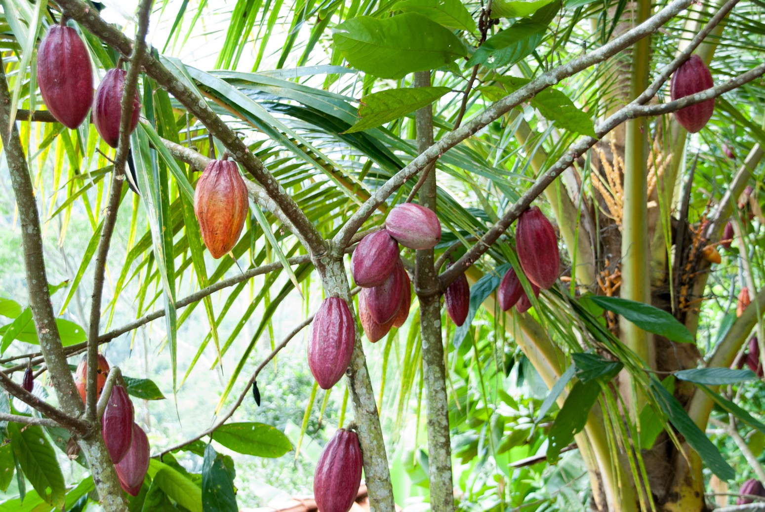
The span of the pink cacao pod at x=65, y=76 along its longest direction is 0.18 m.
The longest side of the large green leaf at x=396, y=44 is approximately 0.23 m.
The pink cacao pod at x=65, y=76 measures 0.09 m across.
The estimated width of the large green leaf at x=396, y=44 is 0.11 m.
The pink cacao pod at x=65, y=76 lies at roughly 1.54 m from the camera.
